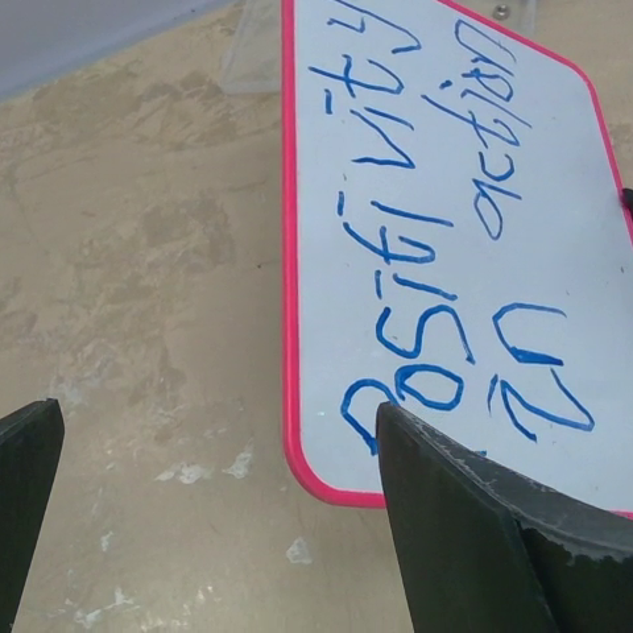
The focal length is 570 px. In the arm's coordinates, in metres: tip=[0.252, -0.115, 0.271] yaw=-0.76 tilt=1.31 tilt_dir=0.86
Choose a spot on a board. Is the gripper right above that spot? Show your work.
Board: at (472, 309)
Spot straight below the gripper: (299, 530)
Error right in the picture ≈ 0.106 m
Error up in the picture ≈ 0.094 m
Picture right, in the arm's axes = (cos(yaw), sin(yaw)) = (cos(-0.76), sin(-0.76)) = (0.725, -0.689)
Picture up, in the arm's axes = (-sin(yaw), cos(yaw)) = (0.689, 0.725)
Move = error right · picture right + error up · picture up = 0.106 · (0.725, -0.689) + 0.094 · (0.689, 0.725) = (0.142, -0.005) m
New position = tip + move = (0.252, -0.115) + (0.142, -0.005) = (0.394, -0.120) m
Length of the move = √(0.142² + (-0.005)²) = 0.142 m
Lined up (within 0.02 m)? 0.142 ≥ 0.02, so no
